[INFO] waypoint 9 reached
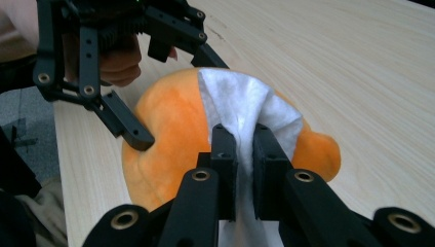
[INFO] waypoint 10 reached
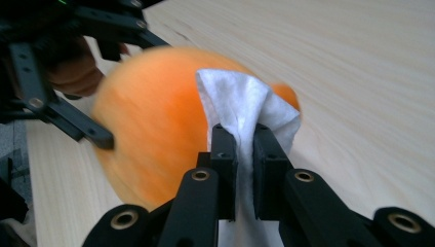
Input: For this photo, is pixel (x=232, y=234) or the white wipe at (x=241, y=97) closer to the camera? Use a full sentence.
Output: Depth-wise, of pixel (x=232, y=234) and the white wipe at (x=241, y=97), the nearer is pixel (x=232, y=234).
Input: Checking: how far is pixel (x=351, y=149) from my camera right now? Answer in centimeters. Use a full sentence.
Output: From the viewpoint of this photo, pixel (x=351, y=149) is 19.5 centimeters away.
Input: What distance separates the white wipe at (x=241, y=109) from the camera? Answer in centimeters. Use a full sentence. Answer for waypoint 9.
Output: Measured from the camera, the white wipe at (x=241, y=109) is 10.2 centimeters away.
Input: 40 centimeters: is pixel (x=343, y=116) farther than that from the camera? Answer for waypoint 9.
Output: No.
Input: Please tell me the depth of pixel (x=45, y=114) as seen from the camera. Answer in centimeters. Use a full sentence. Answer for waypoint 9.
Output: Looking through the camera, pixel (x=45, y=114) is about 126.2 centimeters away.
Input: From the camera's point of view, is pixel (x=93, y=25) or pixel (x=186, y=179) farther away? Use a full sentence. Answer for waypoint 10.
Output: Of pixel (x=186, y=179) and pixel (x=93, y=25), the more remote from the camera is pixel (x=93, y=25).
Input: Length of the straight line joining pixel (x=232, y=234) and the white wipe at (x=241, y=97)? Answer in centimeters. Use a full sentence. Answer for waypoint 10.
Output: The straight-line distance between pixel (x=232, y=234) and the white wipe at (x=241, y=97) is 5.6 centimeters.
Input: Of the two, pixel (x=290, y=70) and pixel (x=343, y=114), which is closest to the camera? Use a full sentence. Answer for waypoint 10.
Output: Between pixel (x=343, y=114) and pixel (x=290, y=70), the nearer to the camera turns out to be pixel (x=343, y=114).
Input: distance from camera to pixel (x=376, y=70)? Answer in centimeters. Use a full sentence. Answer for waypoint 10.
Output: The depth of pixel (x=376, y=70) is 25.4 centimeters.
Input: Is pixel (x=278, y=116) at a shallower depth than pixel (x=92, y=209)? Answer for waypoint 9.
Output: Yes.
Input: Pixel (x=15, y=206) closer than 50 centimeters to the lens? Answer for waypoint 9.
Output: Yes.
